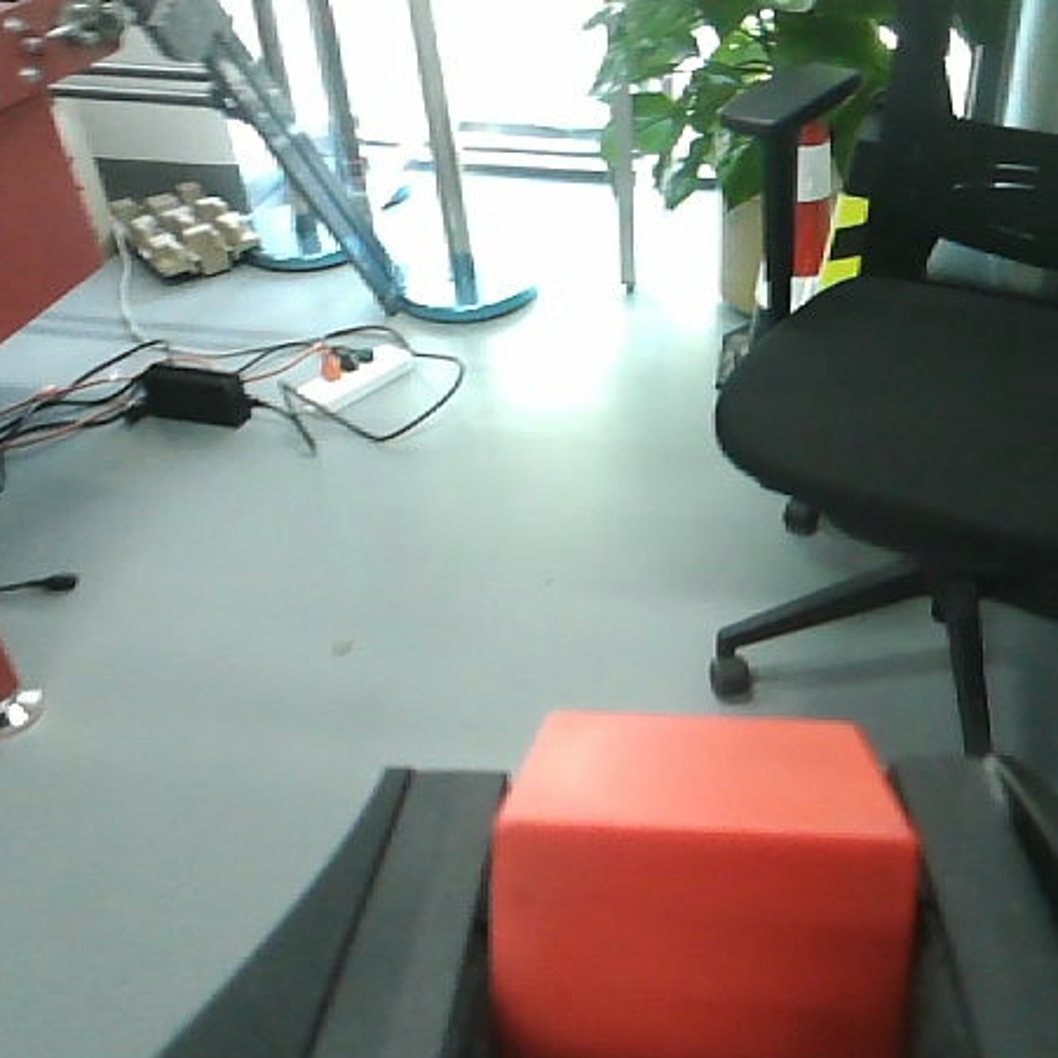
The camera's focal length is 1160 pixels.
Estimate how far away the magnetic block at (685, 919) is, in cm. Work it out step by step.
Actual span ≈ 3.2 cm
Edge pixels: (491, 919), (913, 919)
Span in pixels = 913 - 491 = 422 px
Depth = focal length * actual span / span in pixels = 1160 * 3.2 / 422 = 8.8 cm
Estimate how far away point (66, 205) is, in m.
1.474
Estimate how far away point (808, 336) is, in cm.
131.2
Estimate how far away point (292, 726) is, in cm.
145.8
